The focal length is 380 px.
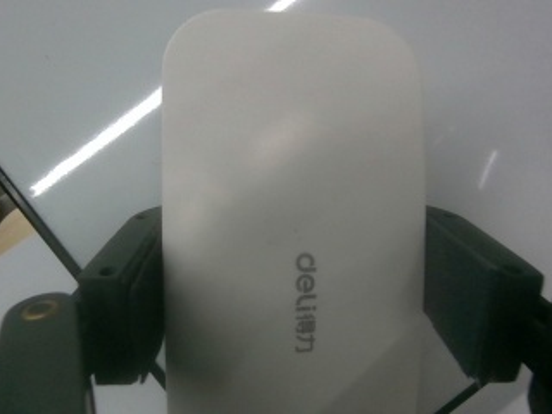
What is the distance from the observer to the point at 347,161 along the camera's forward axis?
8.0cm

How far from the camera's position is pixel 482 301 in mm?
66

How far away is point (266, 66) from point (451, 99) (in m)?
0.071

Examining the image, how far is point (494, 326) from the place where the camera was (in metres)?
0.065

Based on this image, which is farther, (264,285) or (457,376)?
(457,376)

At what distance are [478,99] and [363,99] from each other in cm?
6.2

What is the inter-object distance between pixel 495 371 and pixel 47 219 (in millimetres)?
111

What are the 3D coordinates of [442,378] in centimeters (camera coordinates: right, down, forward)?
(5.6, 5.8, 12.8)

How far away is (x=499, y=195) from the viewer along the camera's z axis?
0.125 metres

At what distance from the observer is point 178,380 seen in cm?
7.6

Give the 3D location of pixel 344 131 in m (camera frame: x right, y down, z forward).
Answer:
(0.014, -0.016, 0.080)

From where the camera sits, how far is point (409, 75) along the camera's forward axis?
0.083 meters

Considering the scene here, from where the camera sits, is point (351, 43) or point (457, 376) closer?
point (351, 43)

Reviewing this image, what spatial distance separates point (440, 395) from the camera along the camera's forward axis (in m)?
0.129

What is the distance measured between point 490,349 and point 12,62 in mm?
135

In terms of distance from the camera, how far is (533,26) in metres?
0.124

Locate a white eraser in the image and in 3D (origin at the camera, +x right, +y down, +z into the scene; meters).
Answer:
(290,214), at (0.003, 0.002, 0.077)

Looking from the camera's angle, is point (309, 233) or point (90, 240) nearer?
point (309, 233)
